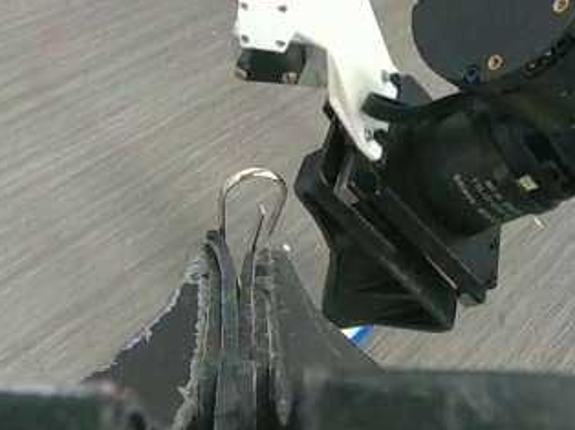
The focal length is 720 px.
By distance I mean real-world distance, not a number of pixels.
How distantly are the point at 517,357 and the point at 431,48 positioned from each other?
27.6cm

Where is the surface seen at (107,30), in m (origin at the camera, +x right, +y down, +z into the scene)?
(-0.137, -0.140, 0.533)

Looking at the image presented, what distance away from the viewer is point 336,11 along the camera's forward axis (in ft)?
0.889

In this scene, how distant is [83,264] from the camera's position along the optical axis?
0.409 metres

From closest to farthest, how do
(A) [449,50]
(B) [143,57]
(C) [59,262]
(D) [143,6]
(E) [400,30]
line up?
(A) [449,50]
(C) [59,262]
(B) [143,57]
(D) [143,6]
(E) [400,30]

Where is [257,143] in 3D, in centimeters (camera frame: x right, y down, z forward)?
(-2.1, -5.0, 49.7)

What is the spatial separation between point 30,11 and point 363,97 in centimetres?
35.4

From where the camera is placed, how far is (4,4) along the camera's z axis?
1.728 ft

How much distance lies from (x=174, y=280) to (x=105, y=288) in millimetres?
40

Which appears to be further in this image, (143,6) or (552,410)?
(143,6)

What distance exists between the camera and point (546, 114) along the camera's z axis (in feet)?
0.699

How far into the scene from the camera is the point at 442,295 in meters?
0.316

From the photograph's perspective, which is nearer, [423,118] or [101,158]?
[423,118]

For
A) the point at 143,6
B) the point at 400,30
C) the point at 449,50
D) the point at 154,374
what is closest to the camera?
the point at 154,374

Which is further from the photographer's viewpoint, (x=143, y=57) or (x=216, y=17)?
(x=216, y=17)

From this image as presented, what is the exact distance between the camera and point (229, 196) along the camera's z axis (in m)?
0.464

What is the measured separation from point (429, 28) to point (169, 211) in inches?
10.36

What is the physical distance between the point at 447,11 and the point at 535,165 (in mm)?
75

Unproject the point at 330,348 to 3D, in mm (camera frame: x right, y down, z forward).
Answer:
(5, 16, 90)

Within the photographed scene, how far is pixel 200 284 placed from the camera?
0.114 m

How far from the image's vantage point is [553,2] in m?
0.189

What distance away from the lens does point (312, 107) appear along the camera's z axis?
1.744ft

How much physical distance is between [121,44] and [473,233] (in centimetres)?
33.3
